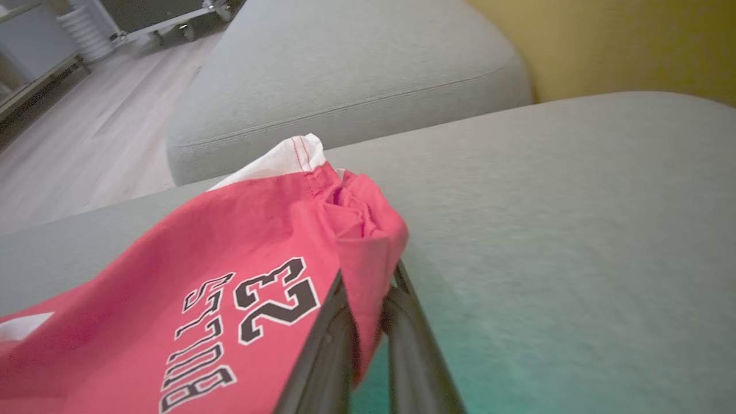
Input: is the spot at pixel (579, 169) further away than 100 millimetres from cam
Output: yes
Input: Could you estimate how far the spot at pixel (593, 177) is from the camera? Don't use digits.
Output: one hundred eighty-eight millimetres
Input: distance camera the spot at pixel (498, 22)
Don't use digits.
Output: four hundred fifty-one millimetres
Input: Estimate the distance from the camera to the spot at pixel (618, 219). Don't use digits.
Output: one hundred sixty-three millimetres
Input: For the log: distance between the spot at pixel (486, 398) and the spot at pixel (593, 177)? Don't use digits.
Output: one hundred sixty-four millimetres
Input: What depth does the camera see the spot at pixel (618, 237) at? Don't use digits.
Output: one hundred fifty-five millimetres
